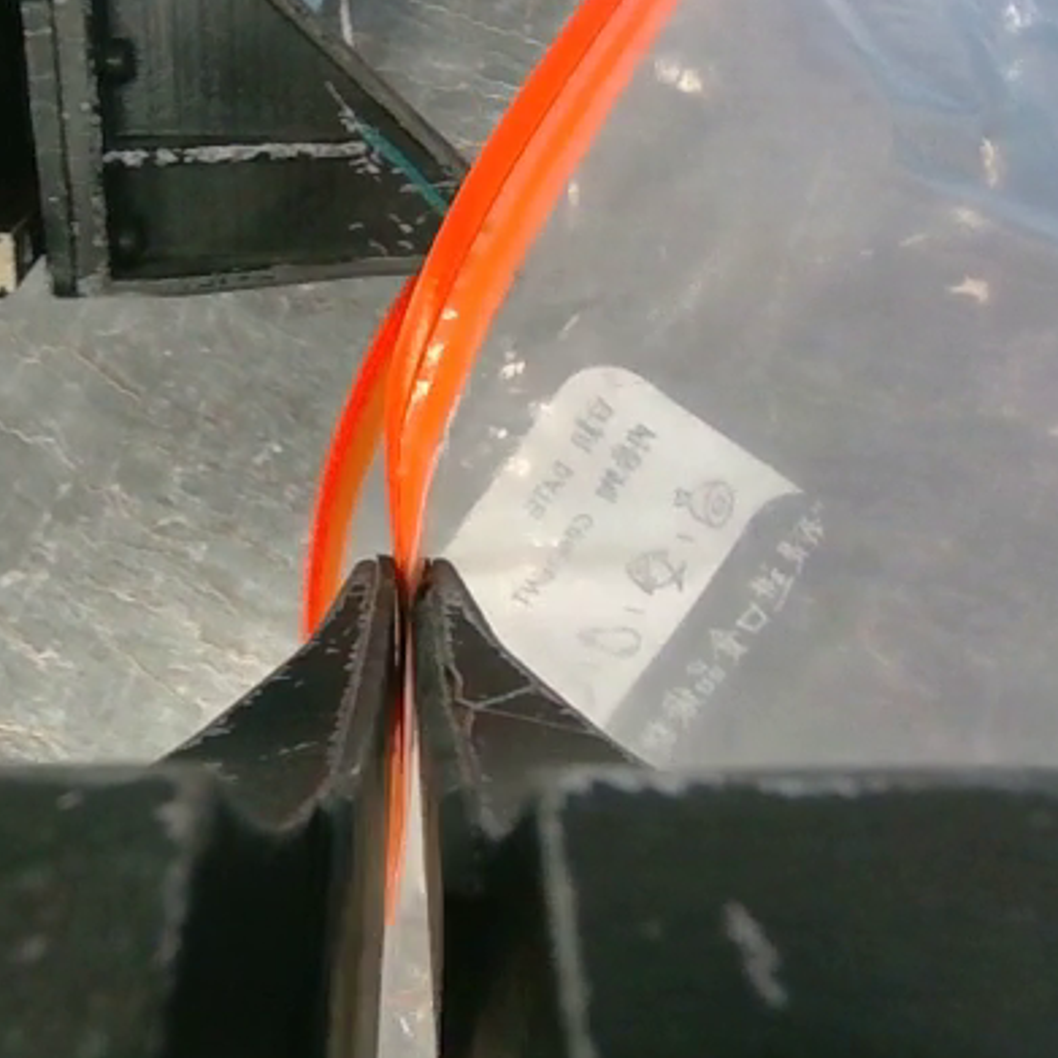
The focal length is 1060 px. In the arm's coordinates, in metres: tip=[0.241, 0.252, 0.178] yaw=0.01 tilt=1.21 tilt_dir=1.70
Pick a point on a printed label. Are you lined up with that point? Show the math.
Printed label: at (593, 542)
Where the gripper would land if lowered straight down: (577, 676)
Gap right in the image ~ 0.007 m
Gap up in the image ~ 0.038 m
Image right, in the arm's axes = (cos(yaw), sin(yaw)) = (cos(0.01), sin(0.01)) = (1.000, 0.010)
Image up, in the arm's axes = (-sin(yaw), cos(yaw)) = (-0.010, 1.000)
Move = gap right * image right + gap up * image up = 0.007 * (1.000, 0.010) + 0.038 * (-0.010, 1.000) = (0.007, 0.038) m
Target = tip + move = (0.241, 0.252) + (0.007, 0.038) = (0.248, 0.290) m
Distance to move = sqrt(0.007**2 + 0.038**2) = 0.039 m
Lined up (within 0.02 m)? 0.039 >= 0.02, so no
